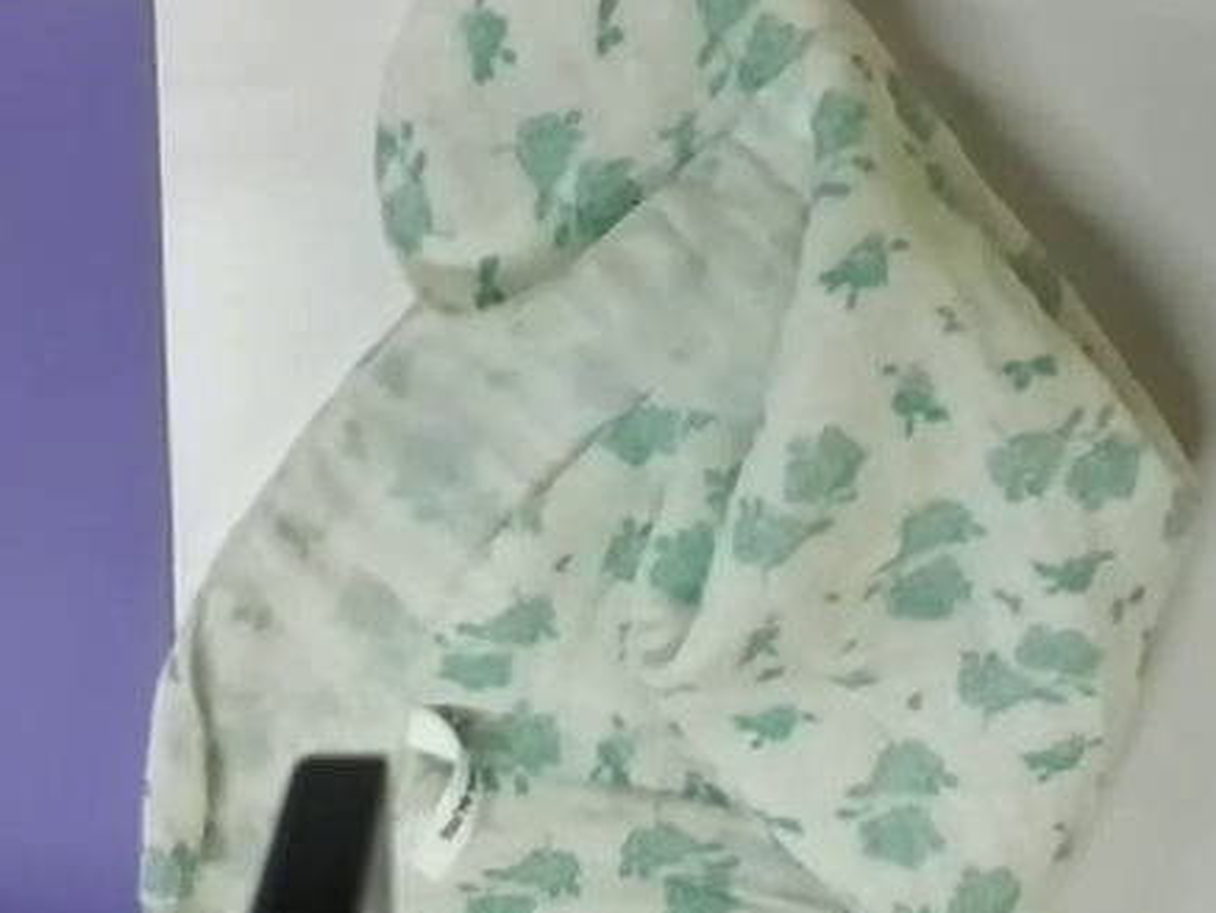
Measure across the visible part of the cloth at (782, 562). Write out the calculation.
Actual size ≈ 15.5 cm
Edges: (339, 392), (1134, 698)
Apparent size = √((1134 - 339)² + (698 - 392)²) = 852 px
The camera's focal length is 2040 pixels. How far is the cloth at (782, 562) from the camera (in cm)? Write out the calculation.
Distance from the camera = focal length · actual size / apparent size = 2040 · 15.5 / 852 = 37.1 cm
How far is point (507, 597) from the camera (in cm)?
38.4
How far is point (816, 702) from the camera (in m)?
0.374
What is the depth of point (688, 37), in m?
0.335
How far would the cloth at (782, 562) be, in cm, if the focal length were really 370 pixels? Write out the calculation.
Distance from the camera = focal length · actual size / apparent size = 370 · 15.5 / 852 = 6.7 cm
